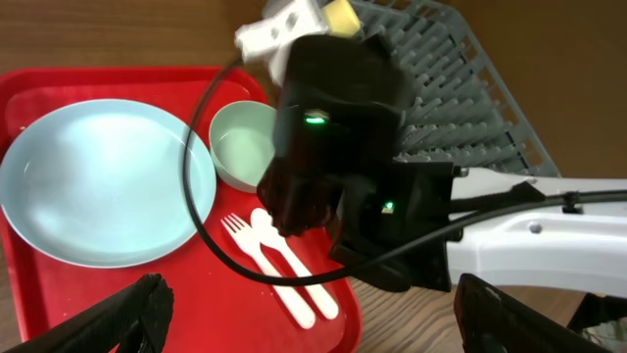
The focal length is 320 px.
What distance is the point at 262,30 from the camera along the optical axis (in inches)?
9.73

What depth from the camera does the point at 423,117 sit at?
1.851 feet

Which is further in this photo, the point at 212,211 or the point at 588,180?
the point at 212,211

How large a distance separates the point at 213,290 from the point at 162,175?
0.459 feet

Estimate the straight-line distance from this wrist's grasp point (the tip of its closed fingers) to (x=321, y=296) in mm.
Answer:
298

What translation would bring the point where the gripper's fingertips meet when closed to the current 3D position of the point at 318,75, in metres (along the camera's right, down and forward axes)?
(0.004, -0.079, 0.045)

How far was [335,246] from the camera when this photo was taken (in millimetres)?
200

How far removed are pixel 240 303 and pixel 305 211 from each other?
0.626ft

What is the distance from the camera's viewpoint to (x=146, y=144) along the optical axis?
36.2cm

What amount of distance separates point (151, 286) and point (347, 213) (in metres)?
0.121

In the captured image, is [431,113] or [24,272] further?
[431,113]

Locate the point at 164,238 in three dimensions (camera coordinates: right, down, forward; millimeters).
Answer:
(-154, 64, 326)

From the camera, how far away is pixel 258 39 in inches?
9.80

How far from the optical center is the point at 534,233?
15.7 cm

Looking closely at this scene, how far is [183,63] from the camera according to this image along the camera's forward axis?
44.3 cm

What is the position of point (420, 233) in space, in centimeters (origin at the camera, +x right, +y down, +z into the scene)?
(6.0, 3.1, 17.6)

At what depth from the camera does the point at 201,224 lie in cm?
34.0

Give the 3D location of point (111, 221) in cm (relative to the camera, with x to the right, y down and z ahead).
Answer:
(-20.1, 4.4, 31.3)

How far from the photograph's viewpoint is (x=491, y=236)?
16.3 centimetres

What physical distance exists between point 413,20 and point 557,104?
38.1cm

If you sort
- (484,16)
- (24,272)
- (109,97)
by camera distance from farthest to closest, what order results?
(484,16), (109,97), (24,272)

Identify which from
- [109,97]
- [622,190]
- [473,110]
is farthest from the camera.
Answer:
[473,110]

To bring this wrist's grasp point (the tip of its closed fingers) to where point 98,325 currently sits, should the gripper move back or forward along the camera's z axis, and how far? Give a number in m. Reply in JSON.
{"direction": "back", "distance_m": 0.030}

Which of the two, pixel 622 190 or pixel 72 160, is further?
pixel 72 160

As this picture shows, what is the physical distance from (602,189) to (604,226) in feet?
0.072

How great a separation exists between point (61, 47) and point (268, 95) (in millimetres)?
261

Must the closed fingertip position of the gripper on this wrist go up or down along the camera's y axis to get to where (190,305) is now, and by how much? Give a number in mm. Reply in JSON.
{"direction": "down", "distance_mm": 94}
